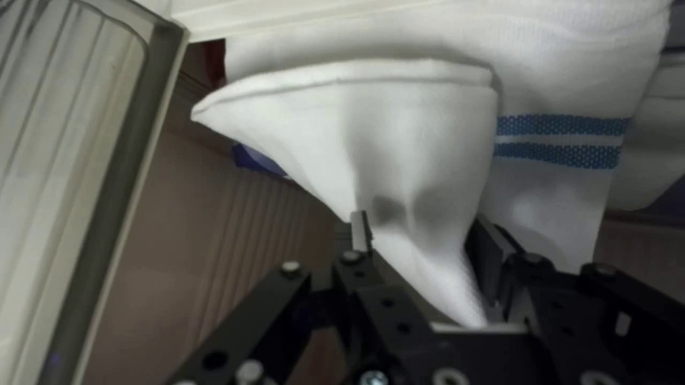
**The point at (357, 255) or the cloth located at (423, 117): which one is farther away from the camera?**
the cloth located at (423, 117)

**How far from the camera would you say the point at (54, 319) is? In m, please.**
0.146 metres

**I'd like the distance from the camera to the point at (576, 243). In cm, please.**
16.4 centimetres

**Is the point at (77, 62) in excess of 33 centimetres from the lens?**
no

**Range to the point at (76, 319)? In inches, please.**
5.9 inches

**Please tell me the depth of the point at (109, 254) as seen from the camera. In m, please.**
0.156 metres

